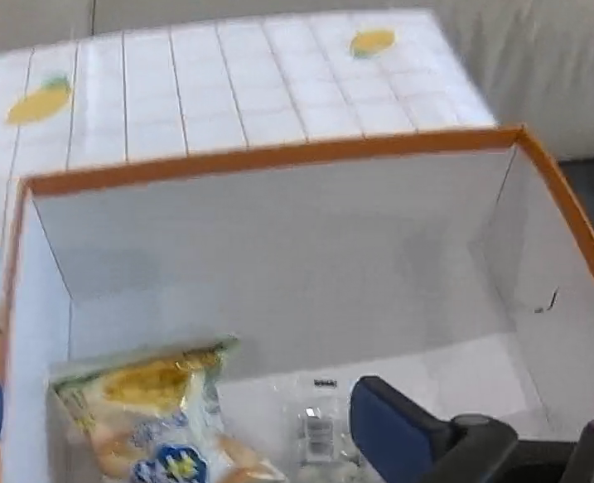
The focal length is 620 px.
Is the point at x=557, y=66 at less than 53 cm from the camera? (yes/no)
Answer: no
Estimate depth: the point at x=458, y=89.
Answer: approximately 58.4 cm
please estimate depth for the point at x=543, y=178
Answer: approximately 34.5 cm
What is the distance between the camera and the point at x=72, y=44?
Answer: approximately 60.1 cm
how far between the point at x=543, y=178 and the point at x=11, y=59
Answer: approximately 52.6 cm
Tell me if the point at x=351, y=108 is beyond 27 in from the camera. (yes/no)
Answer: no
